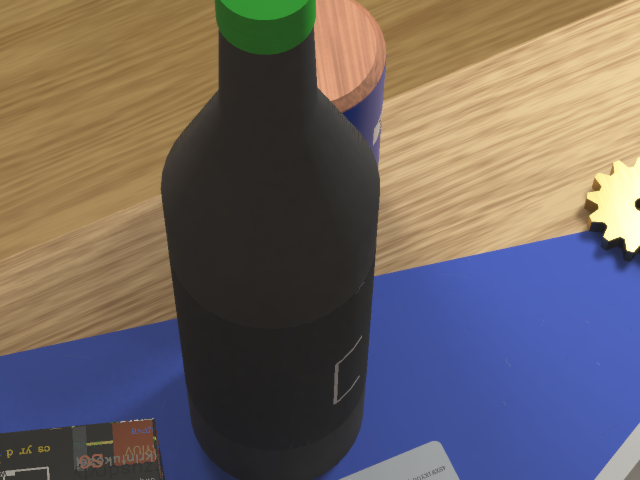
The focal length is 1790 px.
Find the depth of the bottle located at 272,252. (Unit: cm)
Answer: 59.4 cm
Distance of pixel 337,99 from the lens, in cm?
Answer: 71.5 cm
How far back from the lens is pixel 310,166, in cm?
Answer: 57.8 cm
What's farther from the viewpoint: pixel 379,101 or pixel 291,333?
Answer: pixel 379,101
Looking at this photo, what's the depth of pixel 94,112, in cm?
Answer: 168.0 cm
